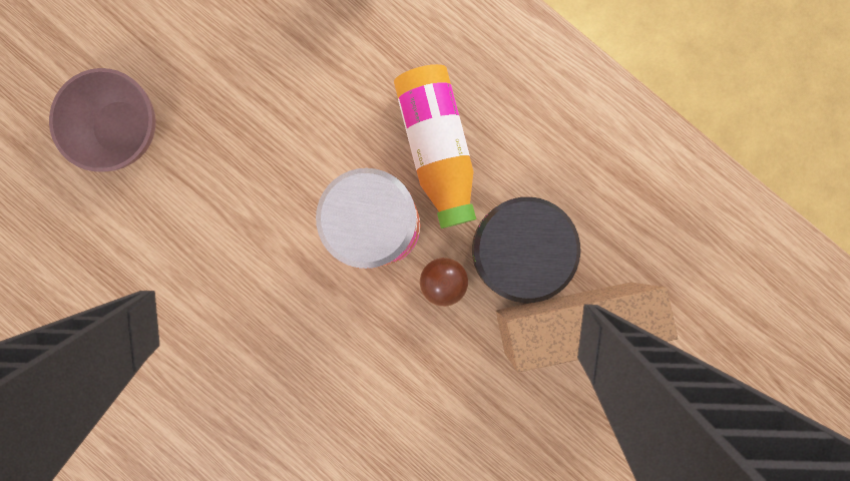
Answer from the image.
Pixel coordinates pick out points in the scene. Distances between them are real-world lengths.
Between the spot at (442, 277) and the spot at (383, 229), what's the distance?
0.10 m
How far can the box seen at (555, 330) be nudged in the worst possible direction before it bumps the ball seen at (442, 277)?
0.03 m
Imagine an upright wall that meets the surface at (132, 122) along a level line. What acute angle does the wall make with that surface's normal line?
0°
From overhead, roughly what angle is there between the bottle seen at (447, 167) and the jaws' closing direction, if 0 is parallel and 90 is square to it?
74°
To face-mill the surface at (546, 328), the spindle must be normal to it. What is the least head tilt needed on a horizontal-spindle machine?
90°
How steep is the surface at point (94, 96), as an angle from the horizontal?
49°
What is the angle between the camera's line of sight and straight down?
2°
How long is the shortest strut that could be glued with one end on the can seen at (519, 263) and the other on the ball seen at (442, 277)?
0.01 m
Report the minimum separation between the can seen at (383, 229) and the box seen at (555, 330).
0.09 m
